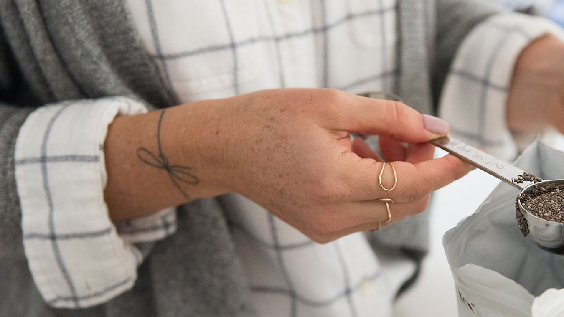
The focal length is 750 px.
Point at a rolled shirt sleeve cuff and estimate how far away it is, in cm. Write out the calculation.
Location: (74, 204)
Edge pixels: (64, 102), (84, 305)
Size in pixels = sqrt((84 - 64)**2 + (305 - 102)**2) = 204 px
Real size ~ 11.2 cm
Distance = focal length * real size / size in pixels = 750 * 11.2 / 204 = 41.2 cm
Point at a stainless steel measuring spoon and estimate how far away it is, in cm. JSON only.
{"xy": [513, 176], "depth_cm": 35.4}
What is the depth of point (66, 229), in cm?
41.0
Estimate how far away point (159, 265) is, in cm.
47.5
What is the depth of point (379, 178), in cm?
37.1
